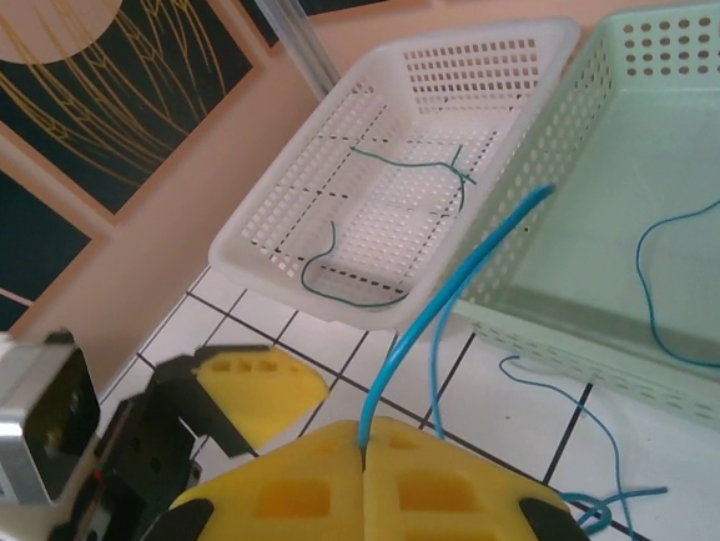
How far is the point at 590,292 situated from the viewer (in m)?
0.388

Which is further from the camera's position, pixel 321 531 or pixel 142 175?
pixel 142 175

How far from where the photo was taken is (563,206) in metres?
0.449

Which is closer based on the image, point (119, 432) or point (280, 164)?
point (119, 432)

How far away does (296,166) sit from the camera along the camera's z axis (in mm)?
553

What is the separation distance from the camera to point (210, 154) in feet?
2.401

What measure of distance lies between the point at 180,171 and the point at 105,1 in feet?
0.740

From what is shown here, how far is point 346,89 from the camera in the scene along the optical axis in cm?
57.7

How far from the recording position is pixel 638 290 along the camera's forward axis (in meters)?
0.372

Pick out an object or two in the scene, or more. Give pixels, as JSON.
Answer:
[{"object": "blue cable", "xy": [453, 287]}]

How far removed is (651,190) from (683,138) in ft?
0.205

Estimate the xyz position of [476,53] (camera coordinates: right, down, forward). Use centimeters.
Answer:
(12.4, -23.2, 52.4)

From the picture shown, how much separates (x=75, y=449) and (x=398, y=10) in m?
0.638

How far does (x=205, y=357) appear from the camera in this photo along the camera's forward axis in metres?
0.250

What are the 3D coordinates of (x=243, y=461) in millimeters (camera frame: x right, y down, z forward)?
(-106, 174, 449)

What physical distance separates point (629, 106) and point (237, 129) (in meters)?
0.532

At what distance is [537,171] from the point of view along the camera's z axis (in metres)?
0.420

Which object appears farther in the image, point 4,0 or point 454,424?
point 4,0
